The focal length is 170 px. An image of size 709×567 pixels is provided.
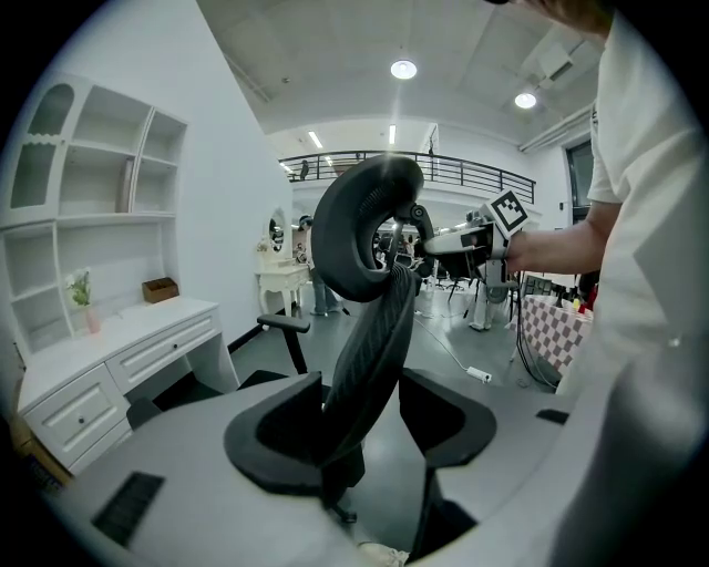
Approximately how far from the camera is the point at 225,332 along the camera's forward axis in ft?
4.51

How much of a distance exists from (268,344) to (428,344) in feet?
6.21

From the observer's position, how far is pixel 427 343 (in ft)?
6.27

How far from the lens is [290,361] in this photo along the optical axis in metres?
1.51

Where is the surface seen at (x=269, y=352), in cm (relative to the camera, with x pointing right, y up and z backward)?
(-92.3, -73.5, -160.3)

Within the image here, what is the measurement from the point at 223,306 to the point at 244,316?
0.36 m

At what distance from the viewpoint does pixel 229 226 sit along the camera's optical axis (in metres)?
1.33

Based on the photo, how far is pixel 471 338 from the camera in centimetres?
196.5

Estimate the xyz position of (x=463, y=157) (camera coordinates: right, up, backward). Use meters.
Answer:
(3.133, 3.697, -3.681)

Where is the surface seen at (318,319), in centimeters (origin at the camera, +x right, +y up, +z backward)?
(-57.3, -53.9, -248.4)

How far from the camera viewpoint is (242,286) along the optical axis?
1.62 metres

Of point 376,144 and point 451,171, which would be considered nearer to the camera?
point 451,171

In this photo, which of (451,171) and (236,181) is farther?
(451,171)

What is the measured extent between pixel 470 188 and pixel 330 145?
18.808 feet

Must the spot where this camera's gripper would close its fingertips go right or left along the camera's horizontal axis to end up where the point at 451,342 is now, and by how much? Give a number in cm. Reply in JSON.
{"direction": "right", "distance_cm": 120.3}

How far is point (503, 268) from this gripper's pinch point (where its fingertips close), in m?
0.29

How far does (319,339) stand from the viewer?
6.363 ft

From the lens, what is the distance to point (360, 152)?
4.09m

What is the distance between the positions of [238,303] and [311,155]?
16.389ft

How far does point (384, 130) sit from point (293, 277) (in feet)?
21.71

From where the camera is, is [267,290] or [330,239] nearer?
[330,239]

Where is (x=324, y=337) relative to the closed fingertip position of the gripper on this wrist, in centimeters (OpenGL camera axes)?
(-40.5, -60.6, -189.1)

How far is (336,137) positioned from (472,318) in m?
7.62

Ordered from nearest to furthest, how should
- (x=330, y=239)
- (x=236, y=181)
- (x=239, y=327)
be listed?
(x=330, y=239)
(x=236, y=181)
(x=239, y=327)

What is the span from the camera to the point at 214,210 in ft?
3.61

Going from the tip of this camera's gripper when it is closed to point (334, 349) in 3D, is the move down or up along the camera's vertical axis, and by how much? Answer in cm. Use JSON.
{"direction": "down", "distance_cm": 66.7}

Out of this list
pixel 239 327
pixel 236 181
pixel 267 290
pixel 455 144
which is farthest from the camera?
pixel 455 144
